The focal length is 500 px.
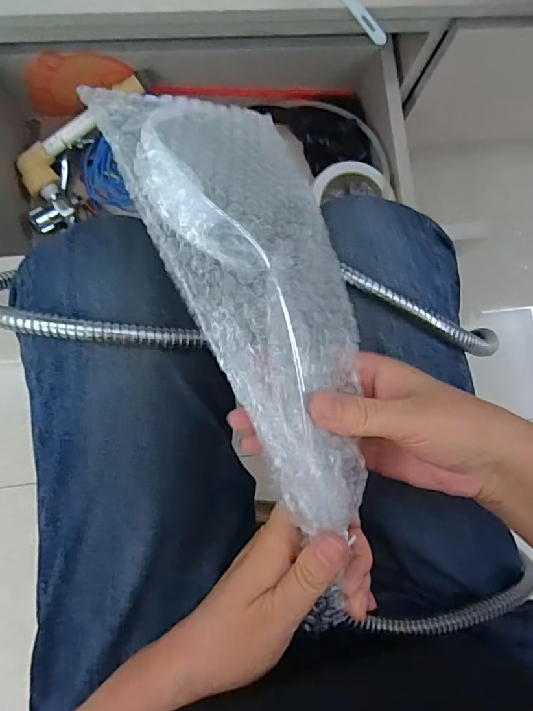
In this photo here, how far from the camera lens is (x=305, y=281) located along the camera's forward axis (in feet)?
0.825

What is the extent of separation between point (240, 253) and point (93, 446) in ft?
0.542

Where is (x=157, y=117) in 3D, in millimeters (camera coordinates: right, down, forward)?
(-55, -122, 253)

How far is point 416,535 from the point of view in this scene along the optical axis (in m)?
0.345

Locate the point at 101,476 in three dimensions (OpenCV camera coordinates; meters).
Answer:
(-0.103, 0.075, 0.320)

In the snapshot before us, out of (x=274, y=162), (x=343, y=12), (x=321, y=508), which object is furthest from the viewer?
(x=343, y=12)

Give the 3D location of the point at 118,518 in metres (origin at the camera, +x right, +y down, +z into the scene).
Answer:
(-0.093, 0.102, 0.324)

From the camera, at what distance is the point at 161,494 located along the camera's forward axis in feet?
1.094

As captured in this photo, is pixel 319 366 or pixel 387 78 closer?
pixel 319 366

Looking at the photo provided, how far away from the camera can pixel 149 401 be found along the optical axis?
0.325 meters

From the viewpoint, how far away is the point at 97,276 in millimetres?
309

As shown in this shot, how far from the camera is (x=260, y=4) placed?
485 millimetres

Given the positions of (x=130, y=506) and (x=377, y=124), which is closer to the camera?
(x=130, y=506)

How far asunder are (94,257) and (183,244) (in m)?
0.097

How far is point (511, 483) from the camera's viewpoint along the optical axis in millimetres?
261

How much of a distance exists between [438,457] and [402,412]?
0.104 feet

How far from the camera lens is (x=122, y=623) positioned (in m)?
0.331

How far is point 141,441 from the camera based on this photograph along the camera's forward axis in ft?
1.066

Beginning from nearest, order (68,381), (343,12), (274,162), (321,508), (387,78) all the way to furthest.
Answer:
(321,508), (274,162), (68,381), (343,12), (387,78)

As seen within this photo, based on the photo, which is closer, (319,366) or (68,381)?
(319,366)

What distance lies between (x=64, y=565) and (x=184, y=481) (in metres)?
0.088

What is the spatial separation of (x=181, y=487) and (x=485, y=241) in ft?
3.163
